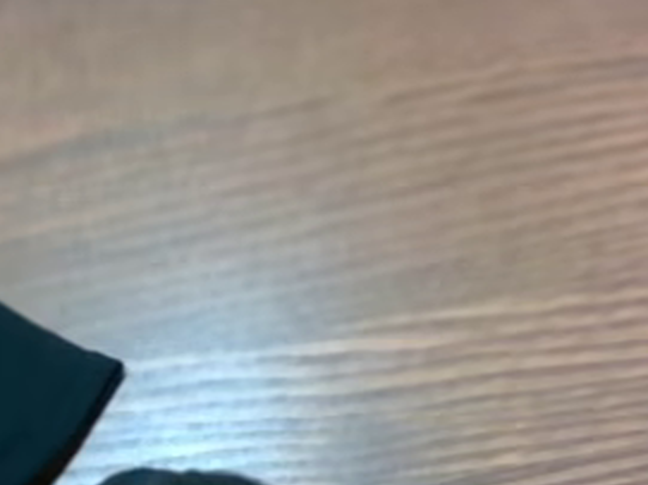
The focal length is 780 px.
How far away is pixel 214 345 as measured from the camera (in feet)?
1.101

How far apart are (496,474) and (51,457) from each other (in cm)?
18.5

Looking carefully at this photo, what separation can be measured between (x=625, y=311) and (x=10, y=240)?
28.1 centimetres

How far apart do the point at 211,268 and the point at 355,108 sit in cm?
11.2

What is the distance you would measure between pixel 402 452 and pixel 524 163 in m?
0.156

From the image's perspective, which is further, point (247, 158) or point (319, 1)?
point (319, 1)

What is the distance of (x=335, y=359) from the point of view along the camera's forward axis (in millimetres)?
341

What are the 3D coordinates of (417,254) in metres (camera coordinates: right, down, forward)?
(0.041, 0.006, 0.369)

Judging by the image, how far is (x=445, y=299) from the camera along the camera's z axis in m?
0.361

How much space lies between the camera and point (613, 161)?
40.6cm

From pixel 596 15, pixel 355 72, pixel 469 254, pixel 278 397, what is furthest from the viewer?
pixel 596 15

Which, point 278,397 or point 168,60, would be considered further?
point 168,60

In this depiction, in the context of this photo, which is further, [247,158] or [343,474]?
[247,158]

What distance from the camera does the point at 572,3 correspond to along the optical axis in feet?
1.462

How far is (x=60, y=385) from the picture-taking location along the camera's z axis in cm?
31.1

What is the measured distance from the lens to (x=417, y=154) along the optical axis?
0.392m

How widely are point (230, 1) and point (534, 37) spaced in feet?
0.521

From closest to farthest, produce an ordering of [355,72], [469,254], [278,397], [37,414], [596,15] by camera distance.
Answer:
[37,414]
[278,397]
[469,254]
[355,72]
[596,15]

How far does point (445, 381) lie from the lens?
0.345 m

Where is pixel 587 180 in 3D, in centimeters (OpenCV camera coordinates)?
(12.3, -2.9, 39.9)

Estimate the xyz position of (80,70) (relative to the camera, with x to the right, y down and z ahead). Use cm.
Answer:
(-12.4, -8.7, 38.6)

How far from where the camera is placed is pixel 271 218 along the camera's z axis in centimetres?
36.6

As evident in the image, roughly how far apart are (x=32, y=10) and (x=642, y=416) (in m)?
0.352
